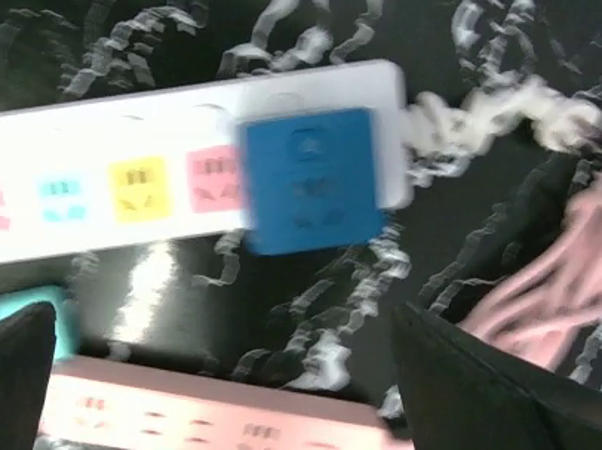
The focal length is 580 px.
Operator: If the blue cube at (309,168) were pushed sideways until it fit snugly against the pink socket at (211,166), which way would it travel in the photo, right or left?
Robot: Left.
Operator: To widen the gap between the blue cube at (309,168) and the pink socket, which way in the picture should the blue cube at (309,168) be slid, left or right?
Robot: Right.
